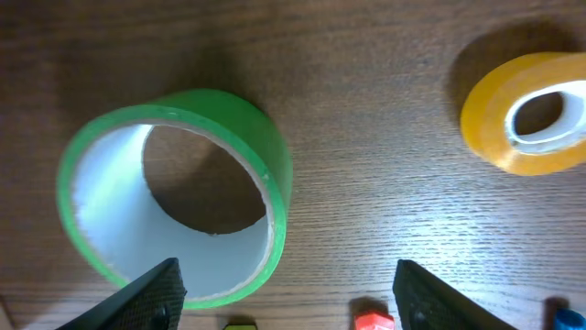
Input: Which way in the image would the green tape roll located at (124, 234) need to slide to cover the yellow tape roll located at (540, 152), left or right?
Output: Right.
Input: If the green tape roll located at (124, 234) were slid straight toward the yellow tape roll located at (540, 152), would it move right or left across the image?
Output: Right.
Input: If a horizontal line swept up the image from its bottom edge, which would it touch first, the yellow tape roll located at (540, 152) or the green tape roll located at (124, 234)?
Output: The green tape roll.
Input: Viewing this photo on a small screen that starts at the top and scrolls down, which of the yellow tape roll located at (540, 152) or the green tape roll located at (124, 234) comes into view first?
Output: The yellow tape roll.
